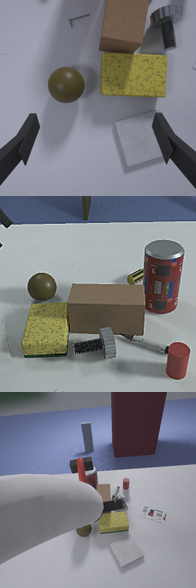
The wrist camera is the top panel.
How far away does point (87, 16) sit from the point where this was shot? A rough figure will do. About 29 centimeters
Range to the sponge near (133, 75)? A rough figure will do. About 26 centimeters
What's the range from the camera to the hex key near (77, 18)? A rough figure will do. About 28 centimeters
